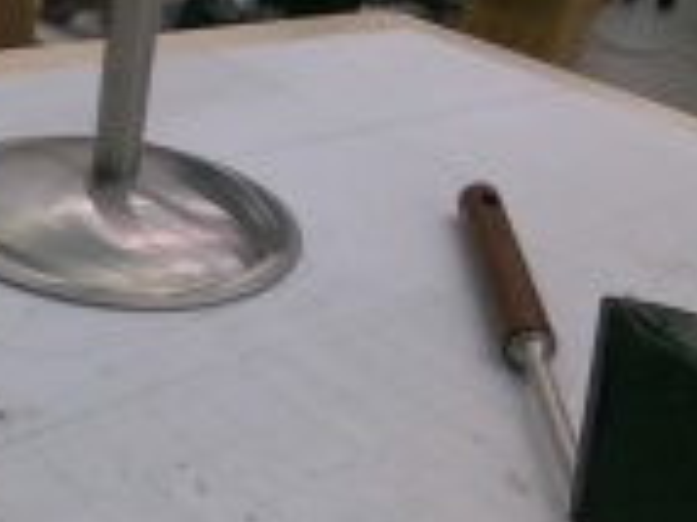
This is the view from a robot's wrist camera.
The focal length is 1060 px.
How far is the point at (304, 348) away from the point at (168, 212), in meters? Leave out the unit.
0.088
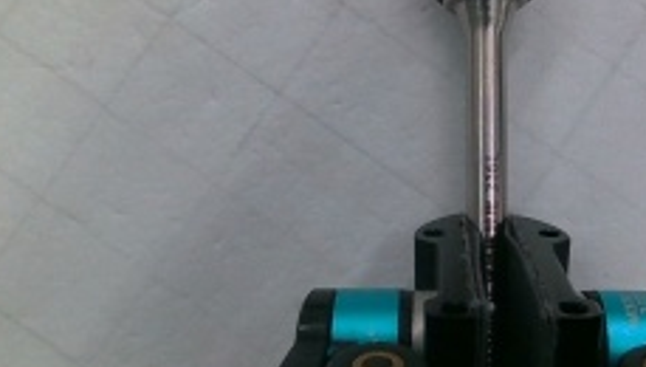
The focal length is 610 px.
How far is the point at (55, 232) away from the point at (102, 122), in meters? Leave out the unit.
0.021
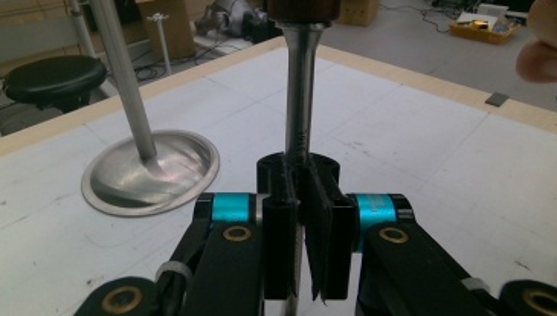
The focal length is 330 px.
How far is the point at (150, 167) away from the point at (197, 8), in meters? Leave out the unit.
2.587
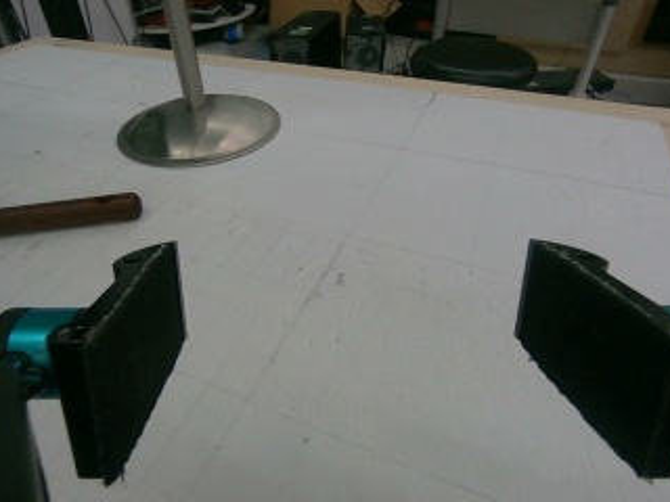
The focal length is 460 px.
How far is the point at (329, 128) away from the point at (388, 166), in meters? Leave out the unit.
0.083
